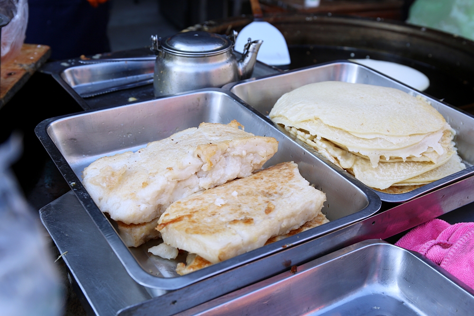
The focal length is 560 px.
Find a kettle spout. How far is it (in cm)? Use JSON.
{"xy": [249, 58], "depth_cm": 83.8}
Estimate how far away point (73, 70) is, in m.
0.905
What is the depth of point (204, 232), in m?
0.536
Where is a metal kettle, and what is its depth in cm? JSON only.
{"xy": [199, 61], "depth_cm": 77.7}
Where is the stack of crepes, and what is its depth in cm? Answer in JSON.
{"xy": [372, 132], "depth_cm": 67.1}
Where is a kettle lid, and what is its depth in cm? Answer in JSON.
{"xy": [196, 43], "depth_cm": 77.1}
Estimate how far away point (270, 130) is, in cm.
71.0
